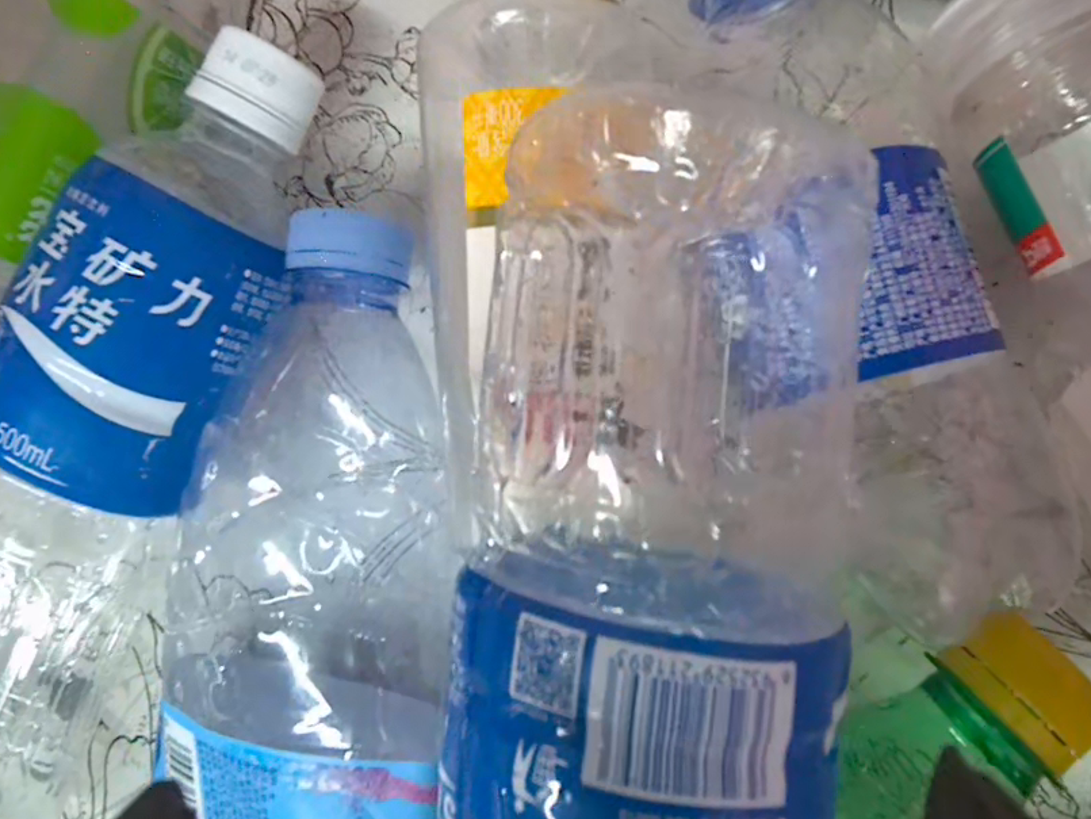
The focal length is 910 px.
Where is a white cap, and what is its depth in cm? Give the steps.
Pixel: (253, 81)
Edge pixels: (203, 57), (311, 115)
Apparent size = sqrt((311 - 203)**2 + (115 - 57)**2) = 123 px
True size ~ 3.0 cm
Distance from the camera = focal length * true size / apparent size = 910 * 3.0 / 123 = 22.2 cm
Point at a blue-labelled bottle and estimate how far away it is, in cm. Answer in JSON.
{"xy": [29, 573], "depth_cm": 23.9}
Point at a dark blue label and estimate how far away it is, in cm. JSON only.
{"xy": [145, 295], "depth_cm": 21.5}
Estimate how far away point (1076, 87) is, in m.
0.189
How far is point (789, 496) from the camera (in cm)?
14.2
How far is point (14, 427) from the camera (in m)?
0.213
